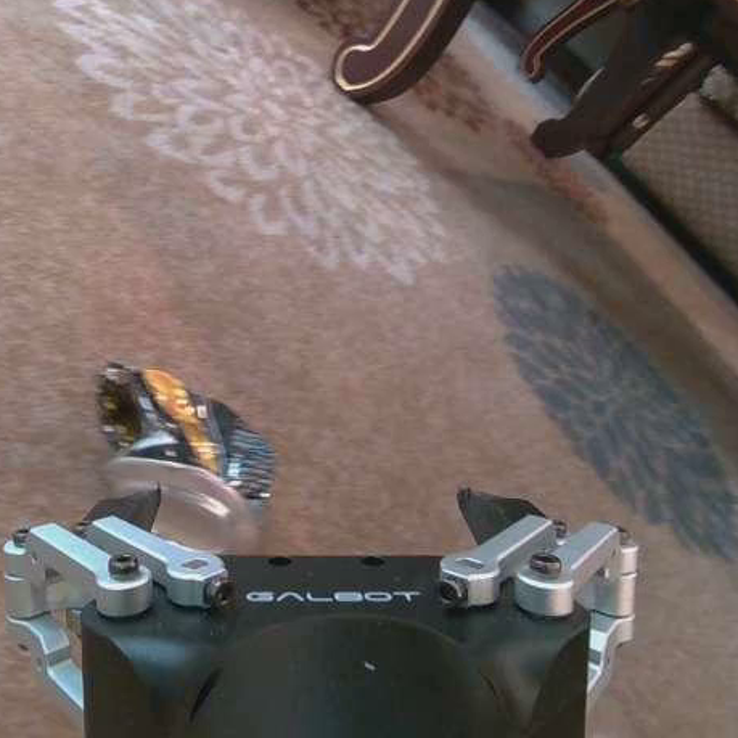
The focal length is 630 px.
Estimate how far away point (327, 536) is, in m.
0.33
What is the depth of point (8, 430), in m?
0.26
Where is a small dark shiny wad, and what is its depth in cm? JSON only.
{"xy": [184, 433], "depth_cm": 25.6}
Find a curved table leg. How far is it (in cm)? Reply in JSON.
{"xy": [409, 49], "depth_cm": 73.5}
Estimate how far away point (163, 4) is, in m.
0.64
